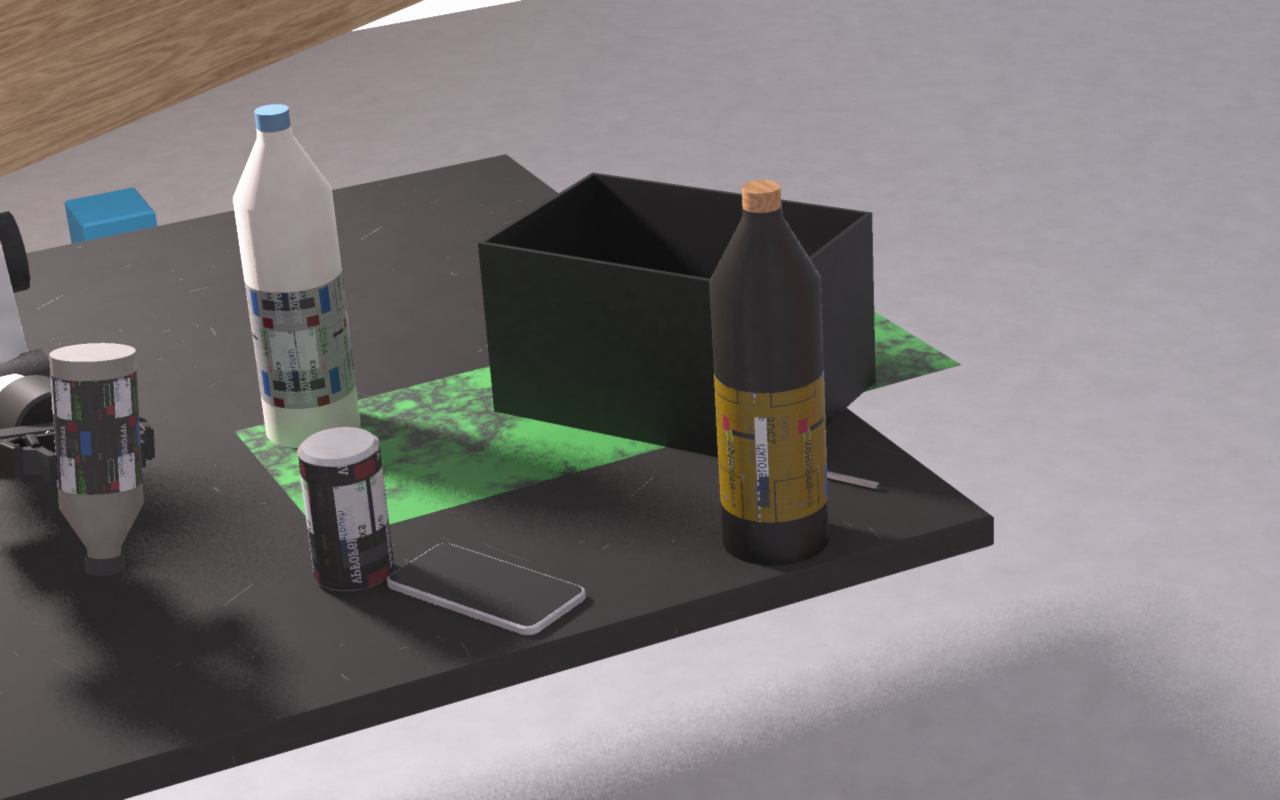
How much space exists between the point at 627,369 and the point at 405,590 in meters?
0.327

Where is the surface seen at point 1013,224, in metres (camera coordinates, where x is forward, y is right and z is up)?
(5.051, 0.795, 0.373)

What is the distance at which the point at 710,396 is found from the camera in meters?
2.090

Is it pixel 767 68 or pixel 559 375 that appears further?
pixel 767 68

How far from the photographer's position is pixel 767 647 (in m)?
3.553

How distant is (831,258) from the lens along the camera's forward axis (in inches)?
82.94

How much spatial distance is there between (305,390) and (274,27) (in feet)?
14.606

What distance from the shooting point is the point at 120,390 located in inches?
71.51

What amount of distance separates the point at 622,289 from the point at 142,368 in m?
0.560

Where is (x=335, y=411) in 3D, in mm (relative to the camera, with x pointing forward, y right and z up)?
(2178, -279, -11)

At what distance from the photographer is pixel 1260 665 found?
3426 millimetres

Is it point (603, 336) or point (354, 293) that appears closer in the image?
point (603, 336)

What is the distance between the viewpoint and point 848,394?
7.180 ft

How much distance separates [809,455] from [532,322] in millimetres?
369

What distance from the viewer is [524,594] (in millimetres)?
1896

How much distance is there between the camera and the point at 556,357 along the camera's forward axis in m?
2.163

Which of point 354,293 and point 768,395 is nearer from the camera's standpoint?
point 768,395
